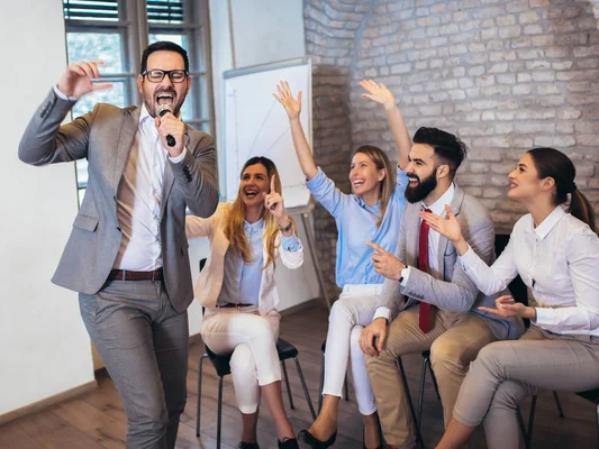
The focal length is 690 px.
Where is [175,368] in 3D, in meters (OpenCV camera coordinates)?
(-0.43, 0.50, 2.38)

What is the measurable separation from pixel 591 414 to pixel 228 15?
130 inches

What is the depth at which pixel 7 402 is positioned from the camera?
3.48 meters

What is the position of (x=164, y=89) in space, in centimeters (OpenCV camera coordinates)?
(-42, -42, 214)

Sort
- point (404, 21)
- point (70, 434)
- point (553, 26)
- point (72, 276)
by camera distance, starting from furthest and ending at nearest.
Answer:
1. point (404, 21)
2. point (553, 26)
3. point (70, 434)
4. point (72, 276)

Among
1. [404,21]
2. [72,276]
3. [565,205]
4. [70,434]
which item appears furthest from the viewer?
[404,21]

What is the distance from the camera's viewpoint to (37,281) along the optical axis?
11.6 ft

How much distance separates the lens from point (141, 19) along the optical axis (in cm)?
435

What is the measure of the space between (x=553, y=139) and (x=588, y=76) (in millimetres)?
424

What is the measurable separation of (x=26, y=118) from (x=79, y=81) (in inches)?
63.9

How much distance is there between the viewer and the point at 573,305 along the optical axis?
2541 millimetres

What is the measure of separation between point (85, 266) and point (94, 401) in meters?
1.81

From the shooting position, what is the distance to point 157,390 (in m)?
2.14

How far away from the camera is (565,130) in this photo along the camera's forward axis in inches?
170

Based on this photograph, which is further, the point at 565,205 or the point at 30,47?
the point at 30,47

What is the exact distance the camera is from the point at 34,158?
2.07m

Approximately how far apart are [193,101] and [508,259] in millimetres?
2767

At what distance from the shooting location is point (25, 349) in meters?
3.53

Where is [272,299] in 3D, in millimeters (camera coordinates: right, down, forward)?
(-123, 341, 3137)

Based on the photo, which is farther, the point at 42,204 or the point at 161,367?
the point at 42,204

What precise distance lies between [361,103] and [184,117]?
147 centimetres

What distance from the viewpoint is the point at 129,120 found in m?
2.24

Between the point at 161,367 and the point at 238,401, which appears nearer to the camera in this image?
the point at 161,367
